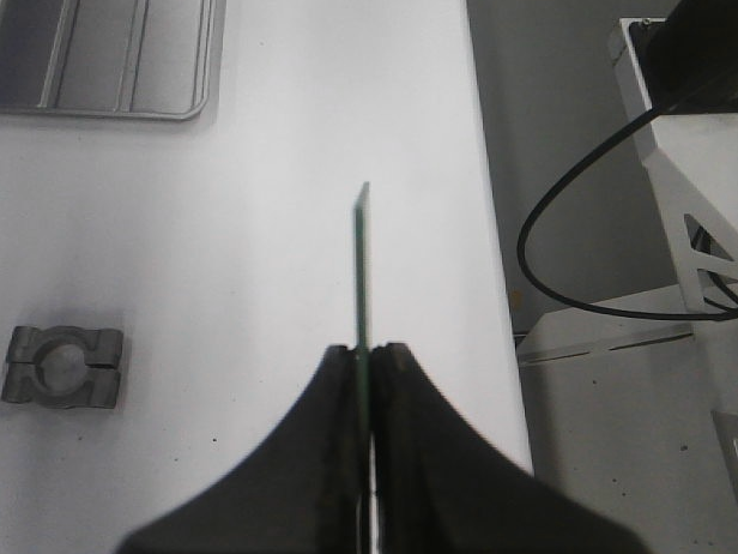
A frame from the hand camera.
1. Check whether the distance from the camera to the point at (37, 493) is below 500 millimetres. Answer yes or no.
Yes.
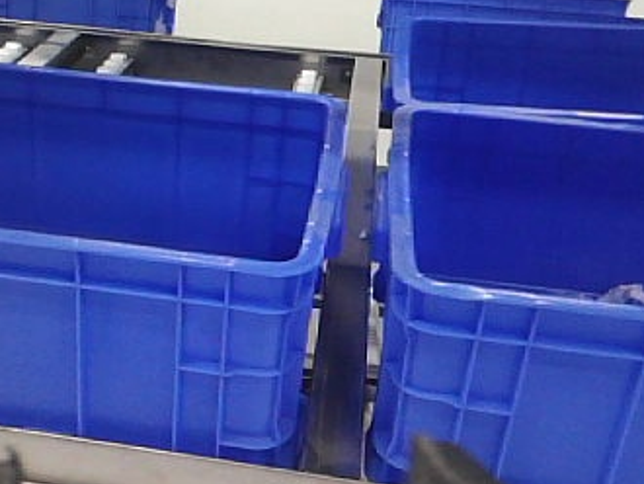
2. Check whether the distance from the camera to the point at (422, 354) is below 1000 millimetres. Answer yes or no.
Yes.
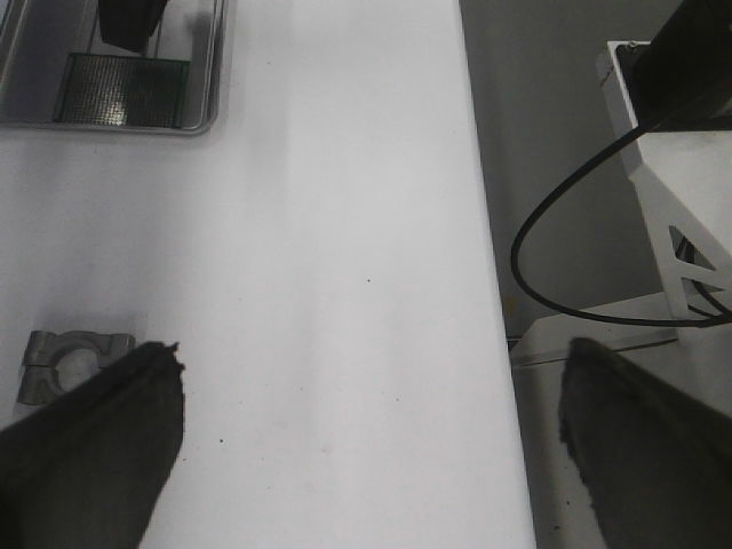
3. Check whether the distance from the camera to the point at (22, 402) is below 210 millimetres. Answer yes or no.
No.
